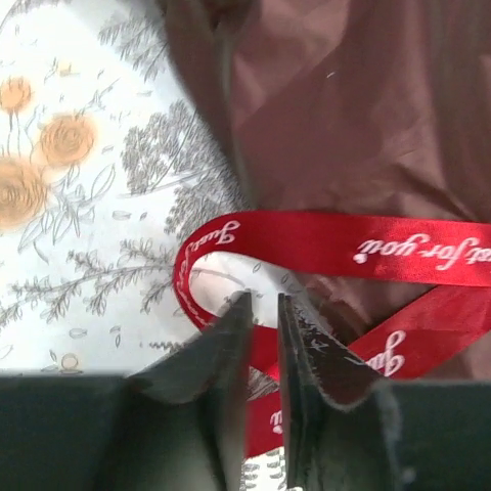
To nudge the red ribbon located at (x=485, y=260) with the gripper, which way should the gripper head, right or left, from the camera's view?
right
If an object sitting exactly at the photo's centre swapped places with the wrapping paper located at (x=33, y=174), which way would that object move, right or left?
left
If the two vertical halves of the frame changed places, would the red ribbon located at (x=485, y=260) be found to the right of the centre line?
no
